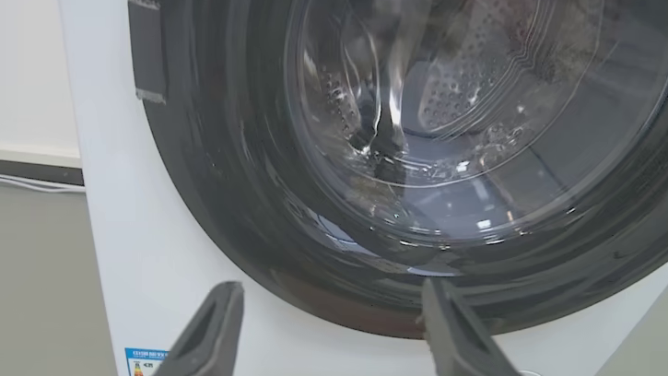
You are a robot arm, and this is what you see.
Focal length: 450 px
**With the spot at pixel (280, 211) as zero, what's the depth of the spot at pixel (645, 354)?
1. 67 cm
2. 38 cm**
2. 38 cm

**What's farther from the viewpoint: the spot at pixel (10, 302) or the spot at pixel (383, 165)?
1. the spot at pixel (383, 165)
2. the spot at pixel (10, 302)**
2. the spot at pixel (10, 302)

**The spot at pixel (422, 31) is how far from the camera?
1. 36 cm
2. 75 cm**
1. 36 cm

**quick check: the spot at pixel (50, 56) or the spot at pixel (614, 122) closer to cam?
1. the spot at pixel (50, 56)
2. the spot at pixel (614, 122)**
2. the spot at pixel (614, 122)

